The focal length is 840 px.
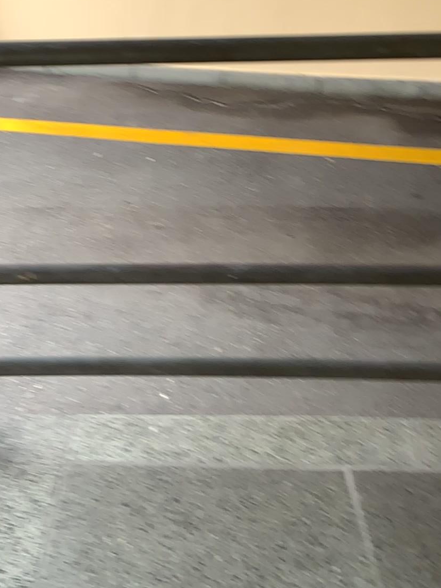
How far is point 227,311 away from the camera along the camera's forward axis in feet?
12.2

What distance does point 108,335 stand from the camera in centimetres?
353

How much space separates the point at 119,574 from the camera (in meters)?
1.66

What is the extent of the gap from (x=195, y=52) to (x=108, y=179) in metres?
3.37

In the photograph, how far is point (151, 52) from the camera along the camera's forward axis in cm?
135

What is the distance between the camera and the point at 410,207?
14.4 feet

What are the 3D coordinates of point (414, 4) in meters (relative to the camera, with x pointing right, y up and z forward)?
(1.15, 1.71, 4.93)

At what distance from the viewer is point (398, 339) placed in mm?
3491

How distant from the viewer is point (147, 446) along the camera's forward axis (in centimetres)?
192

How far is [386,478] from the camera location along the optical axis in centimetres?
184

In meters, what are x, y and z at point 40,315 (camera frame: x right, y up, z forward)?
(-0.78, -0.09, 3.64)

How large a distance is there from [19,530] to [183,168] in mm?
3295

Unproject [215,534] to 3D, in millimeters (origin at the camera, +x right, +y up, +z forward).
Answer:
(-11, -481, 1728)

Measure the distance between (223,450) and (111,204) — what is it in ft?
8.84

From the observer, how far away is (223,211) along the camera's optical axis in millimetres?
4341
